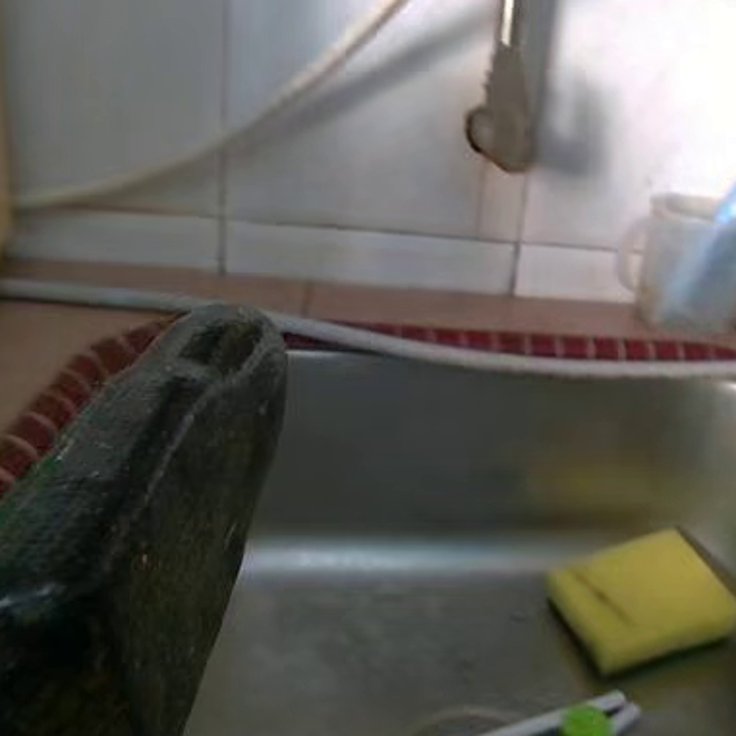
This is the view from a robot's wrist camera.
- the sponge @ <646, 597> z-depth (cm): 45.3
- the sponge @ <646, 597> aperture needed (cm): 6.9
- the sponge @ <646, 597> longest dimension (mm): 99
